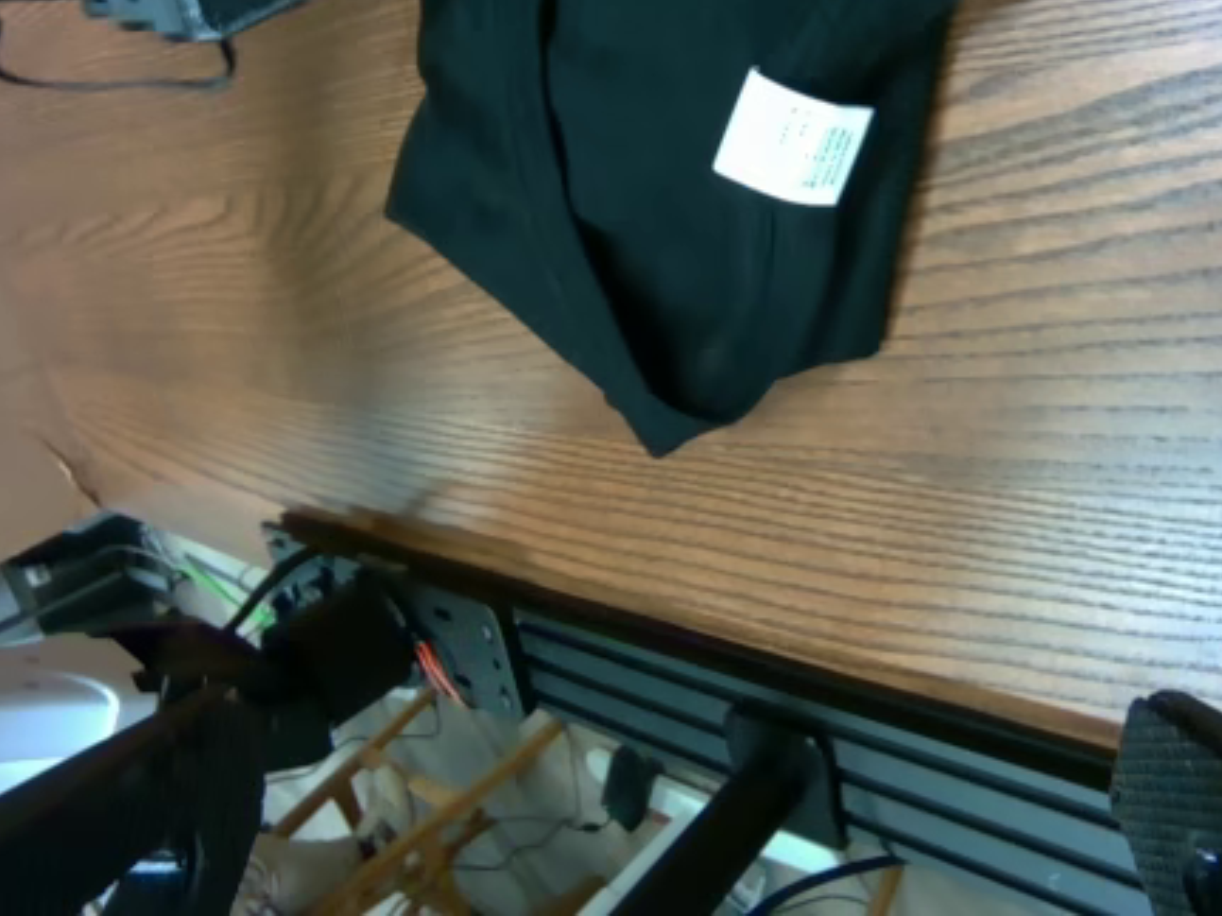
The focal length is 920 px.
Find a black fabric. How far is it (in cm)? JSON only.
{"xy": [613, 4], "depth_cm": 28.5}
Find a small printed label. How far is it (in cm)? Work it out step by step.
Pixel: (795, 134)
Edge pixels: (730, 122), (851, 162)
Span in pixels = √((851 − 730)² + (162 − 122)²) = 127 px
Physical span ≈ 3.5 cm
Distance = focal length × physical span ÷ span in pixels = 920 × 3.5 ÷ 127 = 25.4 cm
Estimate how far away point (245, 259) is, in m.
0.522
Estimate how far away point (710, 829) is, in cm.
32.0
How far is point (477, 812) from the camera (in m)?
2.369
